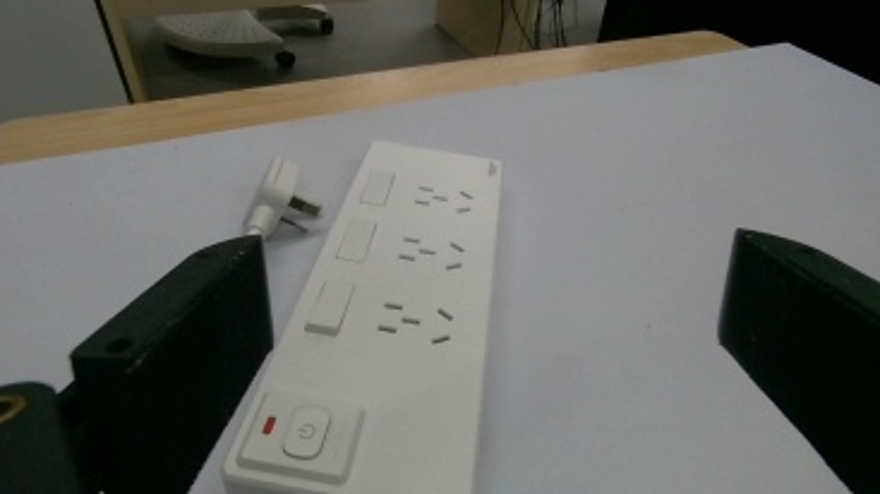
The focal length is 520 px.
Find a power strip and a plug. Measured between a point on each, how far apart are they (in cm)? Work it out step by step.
Power strip: pixel (353, 442), depth ≈ 18.4 cm
Plug: pixel (276, 197), depth ≈ 27.4 cm
Difference across the image ≈ 10.7 cm
Depth difference = 27.4 - 18.4 = 9.0 cm
Straight-line distance = √(difference across the image² + depth difference²) = √(10.7² + 9.0²) = 14.0 cm
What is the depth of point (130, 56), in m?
1.264
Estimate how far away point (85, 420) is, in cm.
6.1
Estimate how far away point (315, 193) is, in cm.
32.7
